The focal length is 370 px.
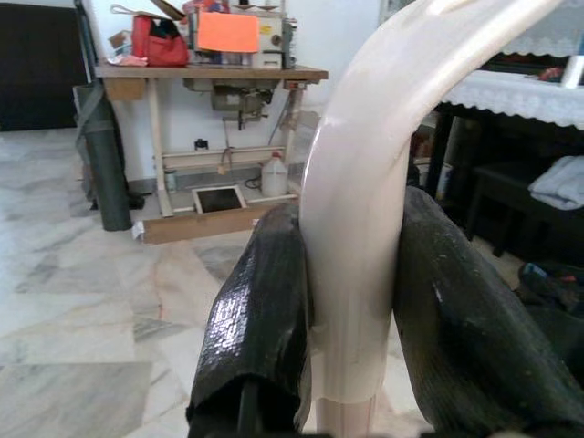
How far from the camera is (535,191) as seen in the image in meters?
1.133

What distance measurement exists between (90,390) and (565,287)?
125.2 centimetres

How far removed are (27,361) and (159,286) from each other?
16.53 inches

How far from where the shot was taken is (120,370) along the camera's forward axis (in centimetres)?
99.1

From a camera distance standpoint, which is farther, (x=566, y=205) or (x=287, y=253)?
(x=566, y=205)

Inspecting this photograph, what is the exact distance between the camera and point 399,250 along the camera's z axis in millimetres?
75

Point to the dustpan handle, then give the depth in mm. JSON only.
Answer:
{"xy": [359, 238], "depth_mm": 70}

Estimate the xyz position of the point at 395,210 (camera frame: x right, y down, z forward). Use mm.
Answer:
(19, 0, 69)

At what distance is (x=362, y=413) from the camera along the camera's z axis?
0.368ft

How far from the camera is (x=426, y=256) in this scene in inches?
2.58

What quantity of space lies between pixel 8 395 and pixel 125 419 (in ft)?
1.009

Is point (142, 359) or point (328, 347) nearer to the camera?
point (328, 347)

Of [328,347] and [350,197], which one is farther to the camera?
[328,347]

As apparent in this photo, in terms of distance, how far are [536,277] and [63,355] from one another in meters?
1.327

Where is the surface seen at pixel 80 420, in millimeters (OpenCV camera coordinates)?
(-504, 491, 869)

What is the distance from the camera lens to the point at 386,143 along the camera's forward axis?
6.2 cm

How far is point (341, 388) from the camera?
3.88 inches

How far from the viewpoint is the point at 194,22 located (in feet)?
4.936
